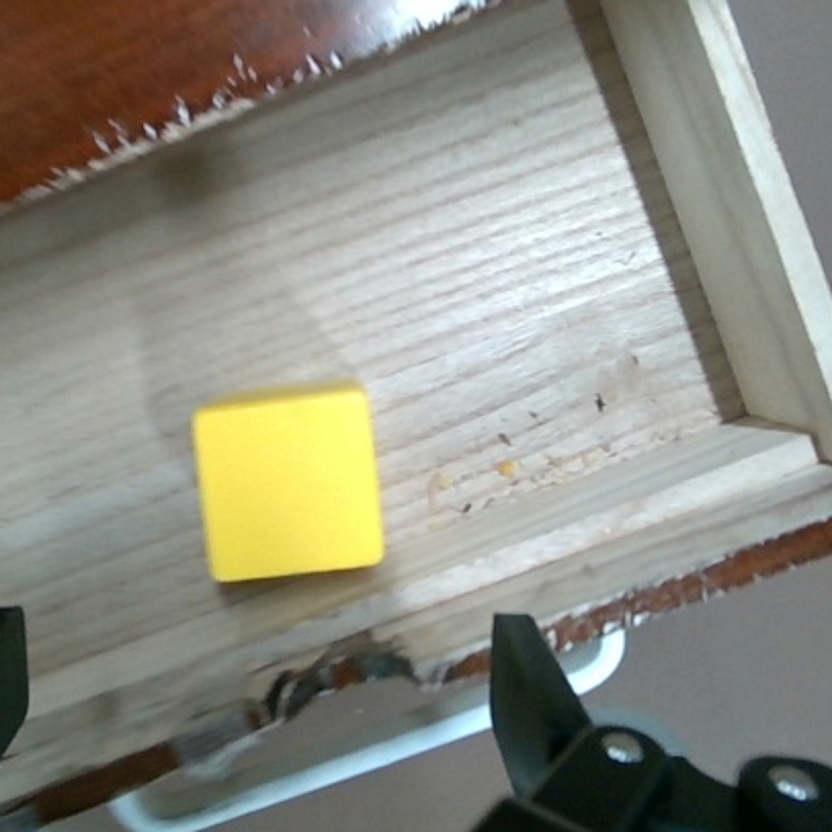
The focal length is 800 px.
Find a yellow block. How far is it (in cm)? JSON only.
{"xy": [283, 453], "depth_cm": 21.7}
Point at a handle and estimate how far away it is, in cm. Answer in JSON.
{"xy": [269, 781], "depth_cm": 23.8}
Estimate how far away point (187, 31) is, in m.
0.179
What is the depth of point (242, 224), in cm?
26.5
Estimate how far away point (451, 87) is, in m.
0.262
